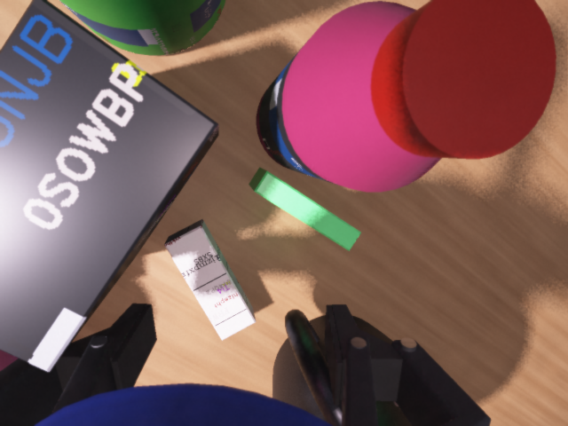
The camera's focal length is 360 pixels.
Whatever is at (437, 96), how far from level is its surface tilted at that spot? 0 degrees
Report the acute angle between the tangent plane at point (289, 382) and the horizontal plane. 85 degrees
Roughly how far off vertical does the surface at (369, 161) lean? 27 degrees
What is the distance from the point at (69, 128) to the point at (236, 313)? 12.7 cm
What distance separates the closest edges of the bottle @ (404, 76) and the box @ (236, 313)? 4.9 cm
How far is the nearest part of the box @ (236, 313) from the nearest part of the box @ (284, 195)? 3.1 cm
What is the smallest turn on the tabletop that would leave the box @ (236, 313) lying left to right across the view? 64 degrees
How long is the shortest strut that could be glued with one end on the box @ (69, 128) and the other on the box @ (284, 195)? 2.6 cm
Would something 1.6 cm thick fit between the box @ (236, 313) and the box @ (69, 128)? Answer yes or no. No
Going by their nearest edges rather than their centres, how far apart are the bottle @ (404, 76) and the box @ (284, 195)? 0.7 cm
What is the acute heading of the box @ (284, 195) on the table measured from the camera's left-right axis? 33 degrees
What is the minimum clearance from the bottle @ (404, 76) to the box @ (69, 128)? 2.0 cm
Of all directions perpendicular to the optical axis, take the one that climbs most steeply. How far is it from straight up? 75 degrees
